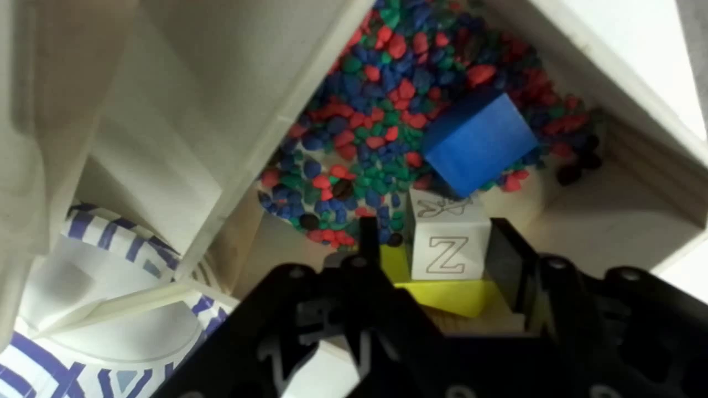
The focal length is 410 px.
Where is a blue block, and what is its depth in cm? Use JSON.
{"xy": [481, 143], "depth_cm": 15.2}
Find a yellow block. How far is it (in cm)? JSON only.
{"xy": [451, 296], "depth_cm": 17.1}
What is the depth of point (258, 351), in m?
0.089
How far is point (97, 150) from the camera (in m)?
0.177
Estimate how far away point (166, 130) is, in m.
0.173
